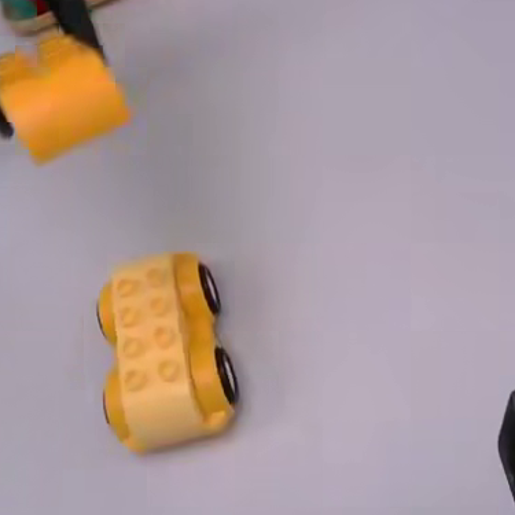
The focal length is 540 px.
Distance from the claw tips to the yellow toy car at column 172, row 382 is estimated at 15.1 cm.
